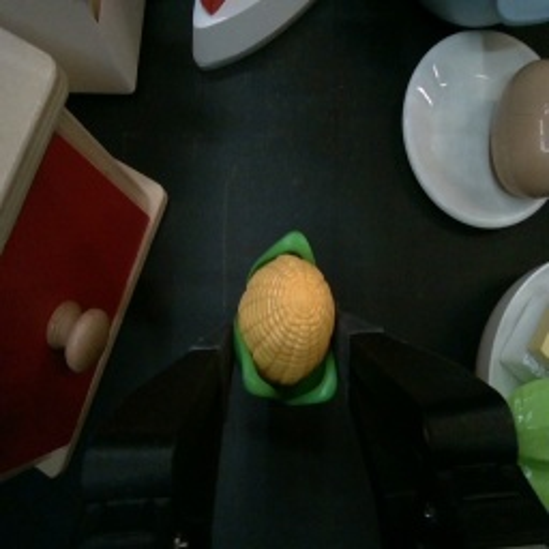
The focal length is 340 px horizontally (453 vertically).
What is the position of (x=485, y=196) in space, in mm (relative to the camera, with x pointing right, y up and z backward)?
(122, 35, -194)

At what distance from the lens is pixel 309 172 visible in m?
0.208

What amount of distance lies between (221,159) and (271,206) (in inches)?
1.53

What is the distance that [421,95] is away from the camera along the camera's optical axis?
7.93 inches

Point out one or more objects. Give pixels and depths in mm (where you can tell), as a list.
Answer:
- corn (286,320)
- counter (322,161): 208 mm

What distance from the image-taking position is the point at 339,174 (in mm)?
206

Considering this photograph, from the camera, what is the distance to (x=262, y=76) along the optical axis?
0.216 metres

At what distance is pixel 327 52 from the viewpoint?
0.704 feet

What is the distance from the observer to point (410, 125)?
19.8cm

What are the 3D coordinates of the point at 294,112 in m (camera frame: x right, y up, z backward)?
(0.012, 0.078, -0.212)

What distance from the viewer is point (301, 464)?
0.192 meters

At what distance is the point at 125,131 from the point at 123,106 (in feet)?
0.044

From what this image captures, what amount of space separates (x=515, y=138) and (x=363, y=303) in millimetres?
103

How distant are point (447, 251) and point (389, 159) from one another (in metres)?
0.054

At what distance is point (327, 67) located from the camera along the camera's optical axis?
214mm
